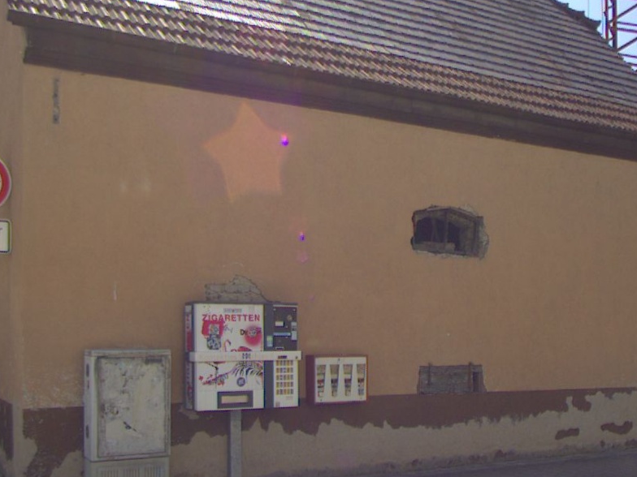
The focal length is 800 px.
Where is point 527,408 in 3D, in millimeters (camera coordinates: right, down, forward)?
(2709, 2115, 10185)

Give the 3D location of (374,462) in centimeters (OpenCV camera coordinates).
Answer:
(65, 247, 898)

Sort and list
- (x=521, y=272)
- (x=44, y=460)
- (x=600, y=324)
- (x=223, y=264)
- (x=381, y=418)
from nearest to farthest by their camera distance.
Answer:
(x=44, y=460) < (x=223, y=264) < (x=381, y=418) < (x=521, y=272) < (x=600, y=324)

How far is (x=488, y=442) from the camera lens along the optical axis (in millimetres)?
9840

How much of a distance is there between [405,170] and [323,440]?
10.4 ft

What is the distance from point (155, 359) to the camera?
24.7ft

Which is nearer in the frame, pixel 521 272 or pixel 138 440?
pixel 138 440

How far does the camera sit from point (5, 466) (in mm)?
7974

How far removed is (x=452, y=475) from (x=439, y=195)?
10.7 ft

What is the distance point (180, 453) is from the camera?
792 cm

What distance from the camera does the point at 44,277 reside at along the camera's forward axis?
744 cm

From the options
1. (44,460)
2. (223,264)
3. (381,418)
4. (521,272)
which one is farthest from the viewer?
(521,272)

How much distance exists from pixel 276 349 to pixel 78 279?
6.68 ft

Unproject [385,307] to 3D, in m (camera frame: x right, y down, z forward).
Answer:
(0.78, 0.78, 9.26)

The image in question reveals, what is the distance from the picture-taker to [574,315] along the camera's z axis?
35.2 ft

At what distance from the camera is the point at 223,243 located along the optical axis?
8.36m

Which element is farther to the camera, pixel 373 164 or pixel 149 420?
pixel 373 164

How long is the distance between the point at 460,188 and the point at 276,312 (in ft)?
10.3

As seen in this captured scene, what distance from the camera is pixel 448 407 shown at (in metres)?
9.54

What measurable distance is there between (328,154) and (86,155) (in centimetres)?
268

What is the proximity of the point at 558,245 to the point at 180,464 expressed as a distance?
5.82 meters

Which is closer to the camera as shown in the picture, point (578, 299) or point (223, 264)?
point (223, 264)

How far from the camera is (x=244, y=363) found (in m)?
7.89
